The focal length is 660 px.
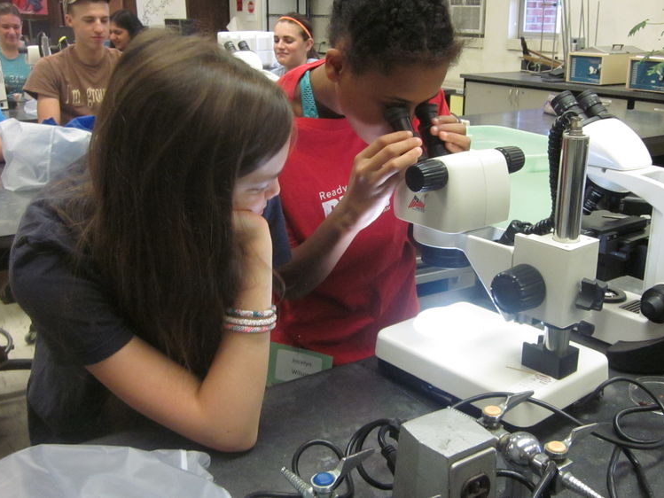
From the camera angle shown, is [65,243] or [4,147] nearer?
[65,243]

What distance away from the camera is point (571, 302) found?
2.38 feet

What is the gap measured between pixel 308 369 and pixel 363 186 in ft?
1.28

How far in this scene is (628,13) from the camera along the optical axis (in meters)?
4.10

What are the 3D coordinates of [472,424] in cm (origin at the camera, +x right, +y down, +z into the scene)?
(12, 15, 56)

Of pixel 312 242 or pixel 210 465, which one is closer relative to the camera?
pixel 210 465

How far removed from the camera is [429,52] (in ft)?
3.06

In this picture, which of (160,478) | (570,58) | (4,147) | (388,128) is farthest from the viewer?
(570,58)

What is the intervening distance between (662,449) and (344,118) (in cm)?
73

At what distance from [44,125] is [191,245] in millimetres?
940

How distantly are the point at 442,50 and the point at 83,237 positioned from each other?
21.6 inches

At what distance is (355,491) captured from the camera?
0.67 m

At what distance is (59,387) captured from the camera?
2.95 feet

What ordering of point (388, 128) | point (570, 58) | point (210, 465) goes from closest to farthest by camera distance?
1. point (210, 465)
2. point (388, 128)
3. point (570, 58)

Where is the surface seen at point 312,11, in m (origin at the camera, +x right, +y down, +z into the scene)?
(-0.19, -2.37, 6.61)

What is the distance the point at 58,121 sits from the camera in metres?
2.95

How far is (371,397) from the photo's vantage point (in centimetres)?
85

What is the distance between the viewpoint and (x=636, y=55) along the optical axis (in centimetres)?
355

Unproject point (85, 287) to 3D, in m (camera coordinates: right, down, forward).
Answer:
(-0.28, 0.04, 0.77)

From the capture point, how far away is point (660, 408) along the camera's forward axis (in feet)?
2.50

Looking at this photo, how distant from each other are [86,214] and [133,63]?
7.3 inches

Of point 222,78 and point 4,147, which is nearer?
point 222,78

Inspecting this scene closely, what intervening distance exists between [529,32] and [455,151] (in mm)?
4285
